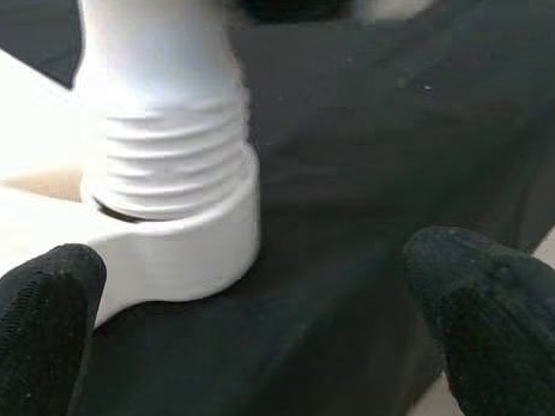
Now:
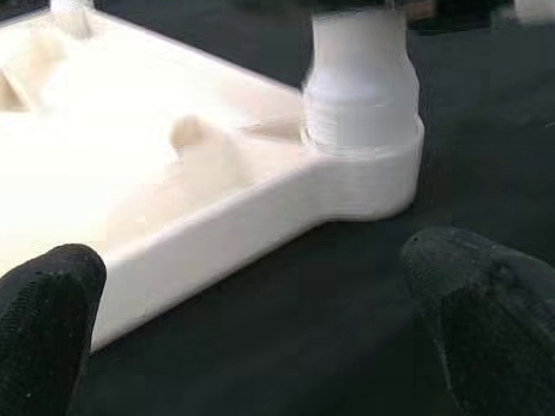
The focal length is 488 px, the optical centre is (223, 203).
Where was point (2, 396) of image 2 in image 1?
on the gripper
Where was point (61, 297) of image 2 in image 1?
on the gripper
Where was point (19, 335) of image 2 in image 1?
on the gripper
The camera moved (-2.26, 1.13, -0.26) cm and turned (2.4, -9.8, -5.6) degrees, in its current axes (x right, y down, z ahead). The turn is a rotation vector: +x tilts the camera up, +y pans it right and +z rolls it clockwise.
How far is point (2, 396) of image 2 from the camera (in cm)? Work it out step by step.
Match in image 1: it moves with the camera, so can't triangulate
Depth by eye ≈ 6.2 cm
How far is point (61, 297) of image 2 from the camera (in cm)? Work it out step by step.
Match in image 1: it moves with the camera, so can't triangulate
Depth by eye ≈ 7.8 cm
